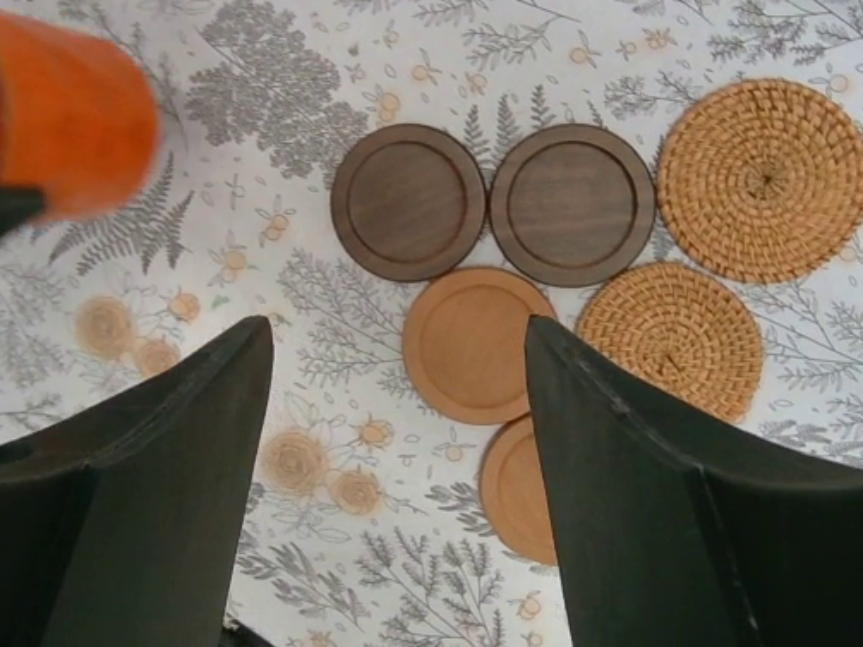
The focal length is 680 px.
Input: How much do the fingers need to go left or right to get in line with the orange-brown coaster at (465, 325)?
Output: right by 3.6 cm
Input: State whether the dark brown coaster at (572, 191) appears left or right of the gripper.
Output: right
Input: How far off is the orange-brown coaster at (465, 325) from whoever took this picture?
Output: 38.1 cm
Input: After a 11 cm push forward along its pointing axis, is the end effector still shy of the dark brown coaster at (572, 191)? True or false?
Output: true
